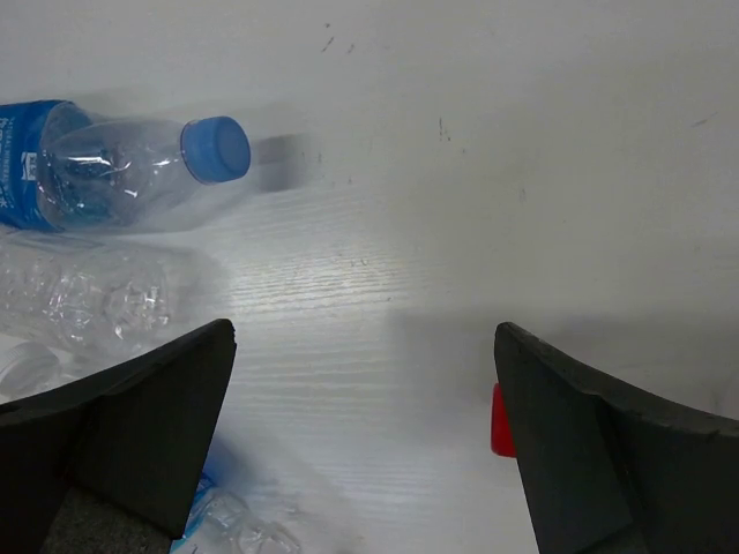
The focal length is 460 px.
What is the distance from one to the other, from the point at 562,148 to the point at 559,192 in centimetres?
2.2

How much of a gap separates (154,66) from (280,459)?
0.26m

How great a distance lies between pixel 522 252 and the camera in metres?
0.23

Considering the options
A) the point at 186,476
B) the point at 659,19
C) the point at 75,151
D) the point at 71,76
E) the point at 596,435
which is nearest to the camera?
the point at 596,435

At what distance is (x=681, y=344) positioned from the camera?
0.21 metres

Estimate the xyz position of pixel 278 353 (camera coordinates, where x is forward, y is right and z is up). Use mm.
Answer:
(260, -58, -46)

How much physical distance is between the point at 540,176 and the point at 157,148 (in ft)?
0.70

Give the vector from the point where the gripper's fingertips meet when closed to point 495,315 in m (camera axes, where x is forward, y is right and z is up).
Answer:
(0.081, 0.065, -0.002)

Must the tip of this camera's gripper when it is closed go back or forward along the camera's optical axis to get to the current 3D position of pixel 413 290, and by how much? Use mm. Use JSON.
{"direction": "forward", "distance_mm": 92}

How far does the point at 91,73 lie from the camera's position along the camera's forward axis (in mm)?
302

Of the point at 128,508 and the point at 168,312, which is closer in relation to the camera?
the point at 128,508

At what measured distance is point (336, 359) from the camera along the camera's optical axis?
25.1 cm

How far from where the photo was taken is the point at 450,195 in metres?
0.24

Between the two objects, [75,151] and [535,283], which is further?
[75,151]

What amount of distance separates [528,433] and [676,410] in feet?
0.14

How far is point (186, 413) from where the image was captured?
11.5 cm

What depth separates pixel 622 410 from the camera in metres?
0.08

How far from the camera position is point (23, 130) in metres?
0.25

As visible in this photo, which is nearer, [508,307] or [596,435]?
[596,435]

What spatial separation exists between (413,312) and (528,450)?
0.13m

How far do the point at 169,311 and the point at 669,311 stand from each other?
0.902 feet

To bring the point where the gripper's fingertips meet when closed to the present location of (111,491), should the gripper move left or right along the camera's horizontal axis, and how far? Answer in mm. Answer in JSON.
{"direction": "left", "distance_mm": 44}

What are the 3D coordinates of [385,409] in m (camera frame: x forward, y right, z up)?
(0.243, 0.003, -0.073)

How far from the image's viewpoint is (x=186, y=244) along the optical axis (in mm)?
278

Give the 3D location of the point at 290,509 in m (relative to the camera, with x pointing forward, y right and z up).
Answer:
(0.255, -0.051, -0.134)

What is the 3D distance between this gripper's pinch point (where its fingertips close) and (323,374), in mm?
113

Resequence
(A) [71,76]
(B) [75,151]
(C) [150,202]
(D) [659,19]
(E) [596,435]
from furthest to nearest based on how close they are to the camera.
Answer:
(A) [71,76] > (C) [150,202] > (B) [75,151] > (D) [659,19] > (E) [596,435]
